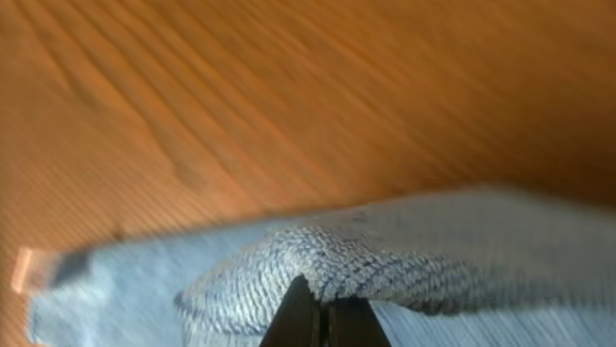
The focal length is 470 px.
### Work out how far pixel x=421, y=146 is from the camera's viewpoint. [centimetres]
That's 22.9 centimetres.

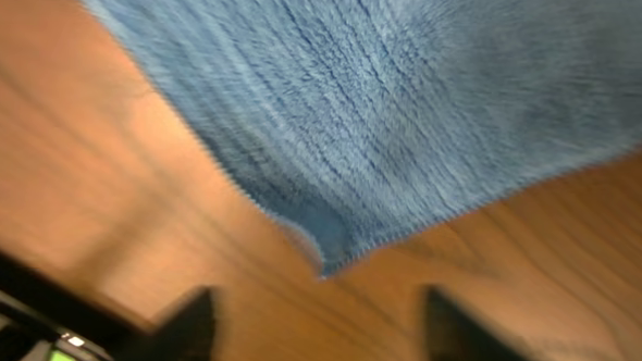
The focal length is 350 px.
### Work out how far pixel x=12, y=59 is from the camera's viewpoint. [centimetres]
That's 15.5 centimetres.

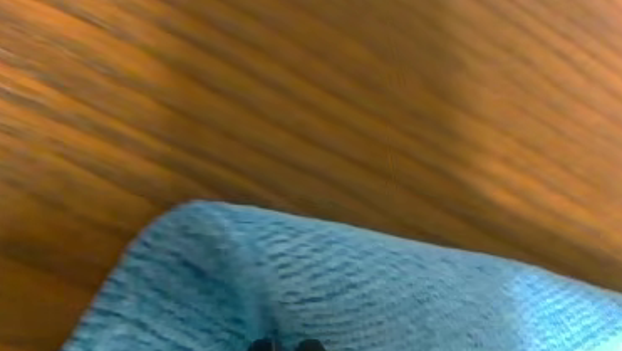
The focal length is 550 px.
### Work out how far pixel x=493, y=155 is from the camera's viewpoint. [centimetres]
That's 14.4 centimetres.

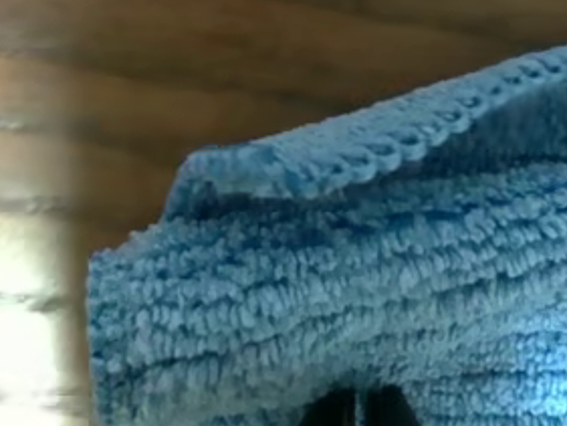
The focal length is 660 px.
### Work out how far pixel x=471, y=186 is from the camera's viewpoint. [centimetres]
That's 8.2 centimetres.

